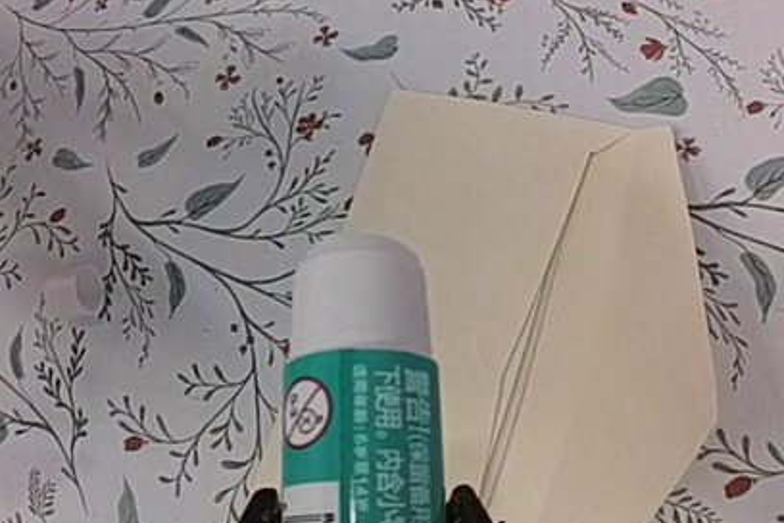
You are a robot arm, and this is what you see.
Operator: To bring the cream envelope seen at (548,225) within the gripper's grasp, should the gripper travel toward the camera image's right side?
Robot: Yes.
Operator: Which way should the wrist shift in the image, left or right, to go from hovering above the cream envelope seen at (548,225) to hovering above the small white cap seen at (360,287)?
Robot: Left.
Operator: Does the small white cap seen at (360,287) miss out on being the less distant of it and the cream envelope seen at (548,225) from the lens?
Robot: No.
